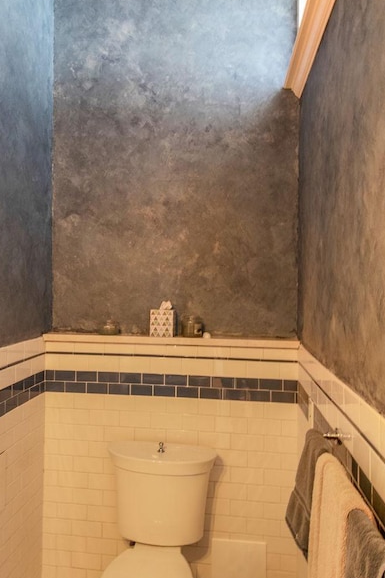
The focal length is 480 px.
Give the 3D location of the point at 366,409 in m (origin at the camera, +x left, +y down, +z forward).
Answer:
(-0.39, 0.27, 1.12)

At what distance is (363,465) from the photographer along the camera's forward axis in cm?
113

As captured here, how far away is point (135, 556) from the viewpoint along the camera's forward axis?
1838 mm

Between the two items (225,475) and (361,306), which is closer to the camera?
(361,306)

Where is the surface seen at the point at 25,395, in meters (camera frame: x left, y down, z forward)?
(0.70, 0.44, 1.99)

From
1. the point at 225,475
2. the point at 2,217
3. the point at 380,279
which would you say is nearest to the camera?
the point at 380,279

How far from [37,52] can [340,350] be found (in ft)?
5.80

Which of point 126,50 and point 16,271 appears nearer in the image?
point 16,271

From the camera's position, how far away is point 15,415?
190 cm

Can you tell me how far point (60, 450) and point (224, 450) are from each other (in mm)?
756

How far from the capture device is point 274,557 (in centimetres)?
216

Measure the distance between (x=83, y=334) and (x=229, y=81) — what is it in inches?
54.0

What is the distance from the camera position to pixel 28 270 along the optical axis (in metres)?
2.00

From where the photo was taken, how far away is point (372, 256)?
1110 mm

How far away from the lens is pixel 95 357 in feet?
7.24

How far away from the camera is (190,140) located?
224 centimetres

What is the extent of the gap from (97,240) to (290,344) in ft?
3.33

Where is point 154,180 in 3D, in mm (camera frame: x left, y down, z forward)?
(182, -515, 2251)

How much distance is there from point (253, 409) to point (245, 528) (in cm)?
52

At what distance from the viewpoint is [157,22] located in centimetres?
223

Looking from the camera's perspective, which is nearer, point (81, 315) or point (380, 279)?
point (380, 279)

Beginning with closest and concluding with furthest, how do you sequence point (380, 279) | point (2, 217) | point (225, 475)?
point (380, 279) < point (2, 217) < point (225, 475)

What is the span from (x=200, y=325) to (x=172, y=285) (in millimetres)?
229
